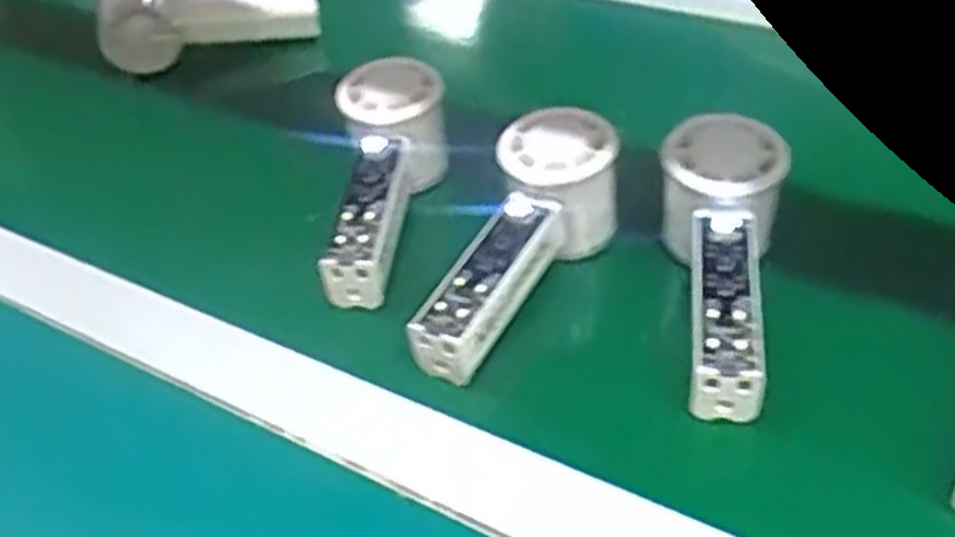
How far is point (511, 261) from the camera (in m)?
0.440
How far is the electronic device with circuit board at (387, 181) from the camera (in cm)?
51.5
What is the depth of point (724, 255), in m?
0.428
